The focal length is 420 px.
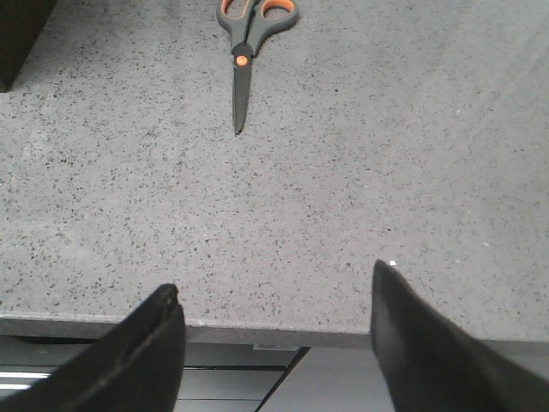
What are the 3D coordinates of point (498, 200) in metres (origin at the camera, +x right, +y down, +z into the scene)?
(0.178, 0.003, 0.335)

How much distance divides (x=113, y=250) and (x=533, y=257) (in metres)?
0.29

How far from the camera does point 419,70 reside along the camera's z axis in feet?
1.35

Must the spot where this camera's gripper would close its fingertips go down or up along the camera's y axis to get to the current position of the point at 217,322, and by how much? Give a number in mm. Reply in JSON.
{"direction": "down", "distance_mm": 44}

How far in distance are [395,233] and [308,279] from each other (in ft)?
0.25

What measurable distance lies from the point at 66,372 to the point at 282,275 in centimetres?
20.7

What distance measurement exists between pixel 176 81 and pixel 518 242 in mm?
297

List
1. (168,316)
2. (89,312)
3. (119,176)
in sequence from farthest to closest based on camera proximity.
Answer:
(119,176) → (89,312) → (168,316)

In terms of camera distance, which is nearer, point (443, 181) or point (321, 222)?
point (321, 222)

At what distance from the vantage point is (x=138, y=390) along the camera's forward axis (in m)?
0.08

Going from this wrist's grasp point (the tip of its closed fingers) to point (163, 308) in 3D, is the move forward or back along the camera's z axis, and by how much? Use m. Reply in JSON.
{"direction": "back", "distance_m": 0.020}

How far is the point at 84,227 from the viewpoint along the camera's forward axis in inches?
10.80

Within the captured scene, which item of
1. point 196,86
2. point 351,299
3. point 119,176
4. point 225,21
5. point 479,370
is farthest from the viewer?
point 225,21

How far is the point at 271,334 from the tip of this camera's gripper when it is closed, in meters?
0.15

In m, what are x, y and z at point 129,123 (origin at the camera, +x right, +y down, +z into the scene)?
(-0.109, -0.056, 0.326)

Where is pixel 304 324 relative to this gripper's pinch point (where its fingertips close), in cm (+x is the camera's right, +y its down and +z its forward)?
(1.7, 4.7, 14.3)

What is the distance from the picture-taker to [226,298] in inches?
10.30

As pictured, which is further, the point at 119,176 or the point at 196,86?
the point at 196,86

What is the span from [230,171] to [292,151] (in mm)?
54

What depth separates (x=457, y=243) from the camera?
308 millimetres

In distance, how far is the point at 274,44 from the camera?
1.331 feet

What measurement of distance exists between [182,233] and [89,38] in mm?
211

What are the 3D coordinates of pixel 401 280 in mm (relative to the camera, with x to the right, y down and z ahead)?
(34, 22, 110)

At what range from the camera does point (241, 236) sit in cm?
28.6

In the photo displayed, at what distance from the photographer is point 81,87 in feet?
1.11

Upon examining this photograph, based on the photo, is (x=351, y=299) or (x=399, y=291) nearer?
(x=399, y=291)

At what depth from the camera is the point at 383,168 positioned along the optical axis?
1.105 ft
